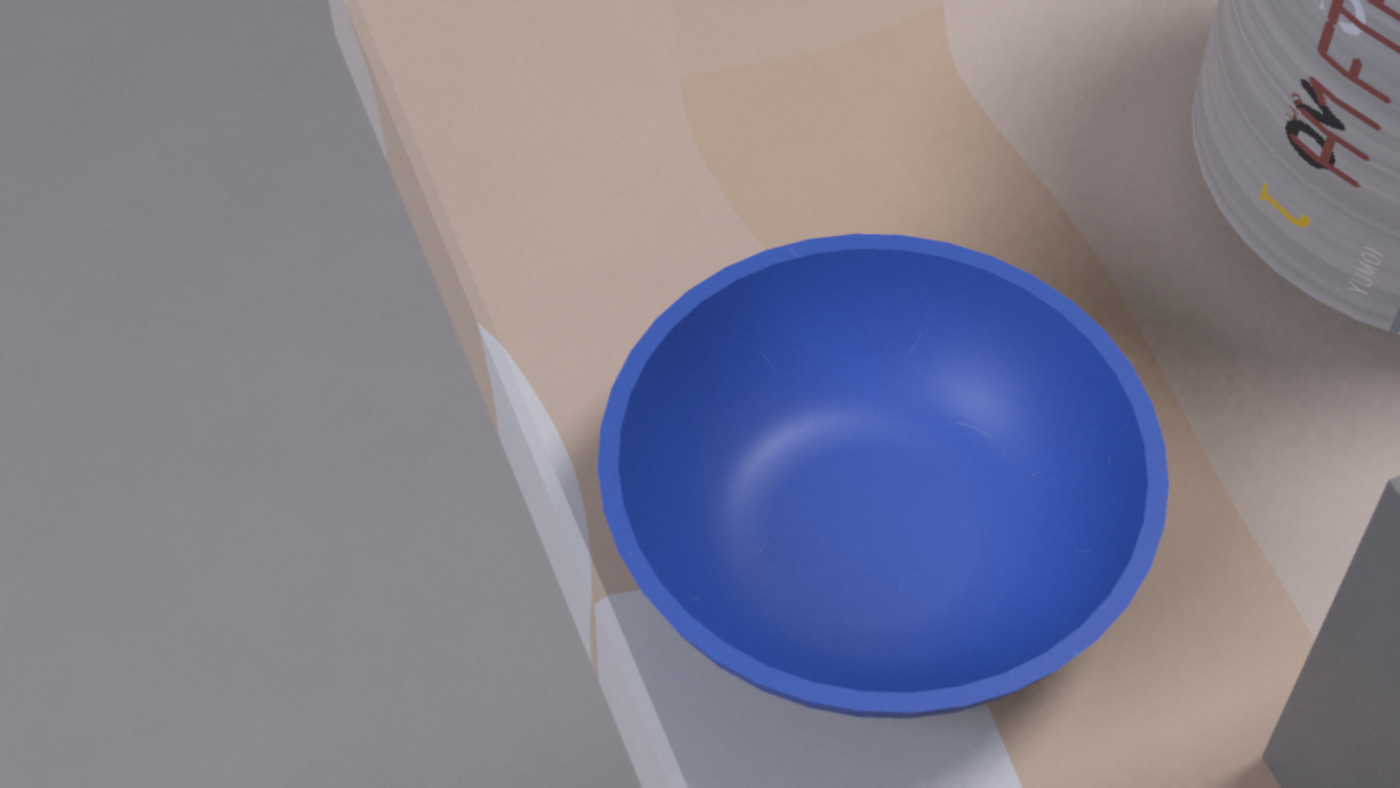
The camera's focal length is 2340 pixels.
Say the depth of the spot at column 1000, row 467.
1) 0.745 m
2) 3.133 m
3) 1.528 m
4) 0.363 m
4
How far does the bowl at column 882, row 475 lie from the point of view of this shot?
1) 0.127 m
2) 0.215 m
3) 0.616 m
4) 0.364 m
4
Distance of the spot at column 1361, row 566 from camera < 0.1 m?
1) Yes
2) No
2
How far is the spot at column 366, row 569 from me, looking through this camera?
1) 2.091 m
2) 1.212 m
2
Estimate, in the real 3D scene, the distance from the bowl at column 882, row 475 to the spot at column 139, row 468.
1) 0.942 m
2) 6.856 m
3) 3.538 m
4) 1.825 m
1
Does the spot at column 275, row 591 or the spot at column 1242, row 31 sit farther from the camera?
1) the spot at column 1242, row 31
2) the spot at column 275, row 591
2
